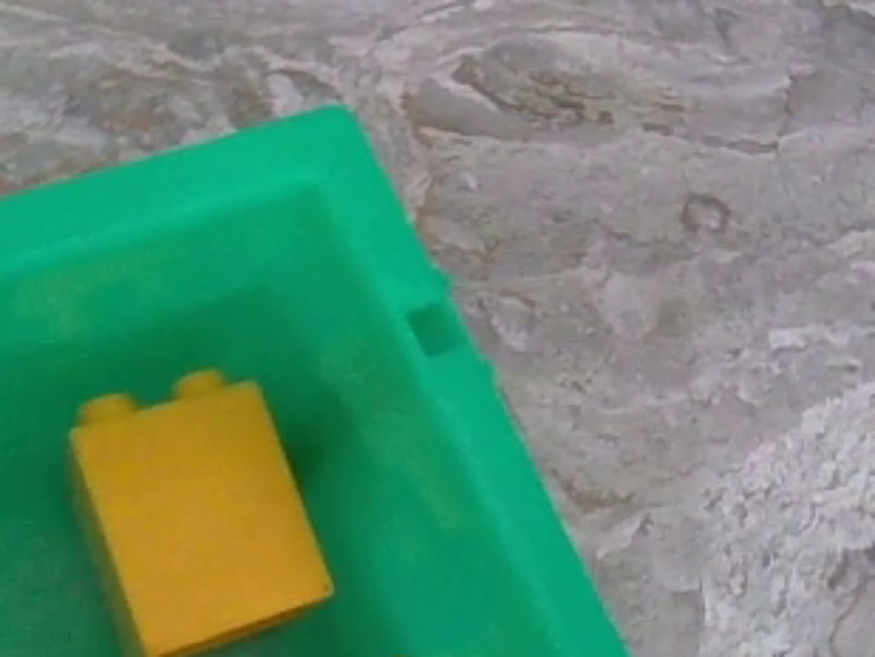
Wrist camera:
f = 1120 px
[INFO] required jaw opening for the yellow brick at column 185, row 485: 3 cm
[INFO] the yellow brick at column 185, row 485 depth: 18 cm
